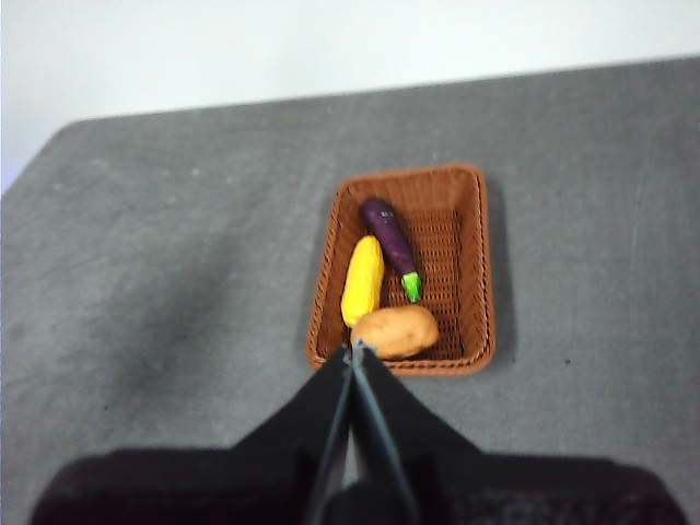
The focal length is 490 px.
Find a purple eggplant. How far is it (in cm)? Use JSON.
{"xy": [388, 230], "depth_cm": 60.2}
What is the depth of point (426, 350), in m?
0.55
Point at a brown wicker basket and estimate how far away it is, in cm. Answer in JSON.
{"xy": [459, 219], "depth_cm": 63.5}
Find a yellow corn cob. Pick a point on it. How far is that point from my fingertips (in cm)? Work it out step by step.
Where the fingertips would meet: pixel (358, 356), depth ~ 13.4 cm
Yellow corn cob: pixel (363, 279), depth ~ 56.3 cm
Forward = object depth - fingertip depth = 56.3 - 13.4 = 42.9 cm
Right of the fingertips ~ 0.6 cm
Down from the fingertips ~ -0.5 cm
Total distance = sqrt(forward**2 + right**2 + down**2) = sqrt(42.9**2 + 0.6**2 + (-0.5)**2) = 42.9 cm
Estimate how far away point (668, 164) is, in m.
0.63
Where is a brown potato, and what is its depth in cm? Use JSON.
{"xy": [394, 331], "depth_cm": 49.8}
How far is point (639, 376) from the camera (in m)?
0.49
